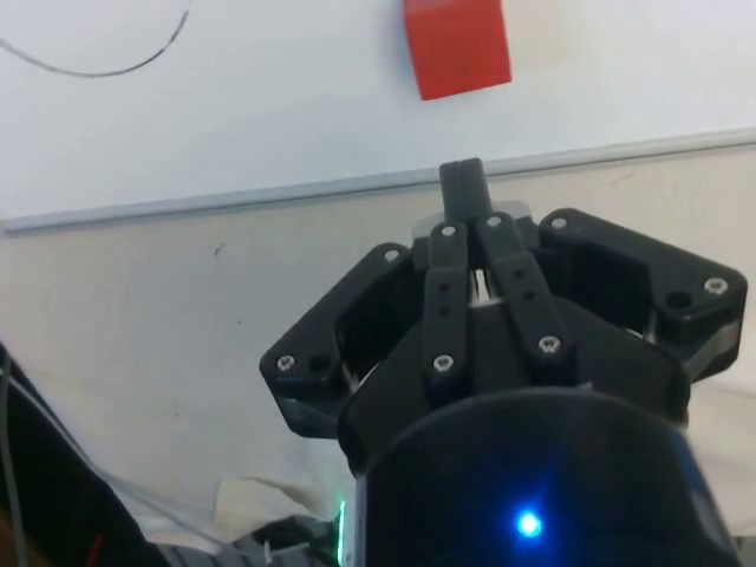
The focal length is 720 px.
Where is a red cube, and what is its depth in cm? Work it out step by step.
Location: (458, 45)
Edges: (409, 51), (505, 37)
Size in the image = sqrt((505 - 409)^2 + (51 - 37)^2) = 97 px
Actual size ≈ 4.9 cm
Depth = focal length * actual size / size in the image = 720 * 4.9 / 97 = 36.4 cm
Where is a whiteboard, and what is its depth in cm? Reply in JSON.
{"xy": [260, 105], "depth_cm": 45.7}
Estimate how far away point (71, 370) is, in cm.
66.0
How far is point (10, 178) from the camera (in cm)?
51.1
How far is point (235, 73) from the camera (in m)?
0.444
